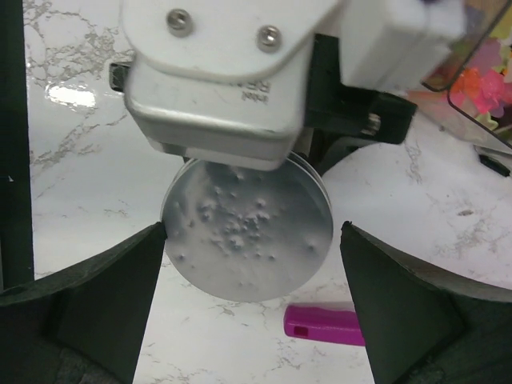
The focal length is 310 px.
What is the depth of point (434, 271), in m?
0.091
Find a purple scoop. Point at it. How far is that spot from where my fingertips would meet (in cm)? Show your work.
Where the fingertips would meet: at (250, 236), depth ≈ 14.9 cm
Purple scoop: at (310, 323), depth ≈ 26.9 cm
Ahead = object depth − fingertip depth = 26.9 − 14.9 = 12.0 cm
Right of the fingertips ≈ 5.0 cm
Down from the fingertips ≈ 9.2 cm
Distance = √(ahead² + right² + down²) = √(12.0² + 5.0² + 9.2²) = 15.9 cm
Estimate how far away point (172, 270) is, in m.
0.273
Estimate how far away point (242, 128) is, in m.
0.072
